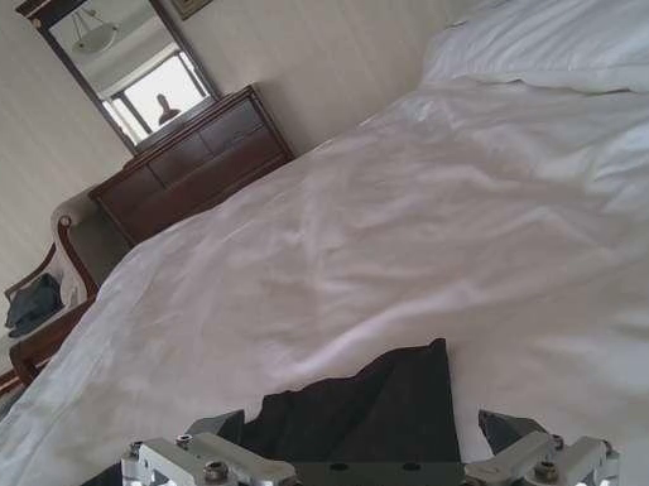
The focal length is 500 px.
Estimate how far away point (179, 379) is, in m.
0.589
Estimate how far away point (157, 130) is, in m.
3.179
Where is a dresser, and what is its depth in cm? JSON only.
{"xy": [231, 144], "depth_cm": 287.2}
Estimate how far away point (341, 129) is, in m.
3.310
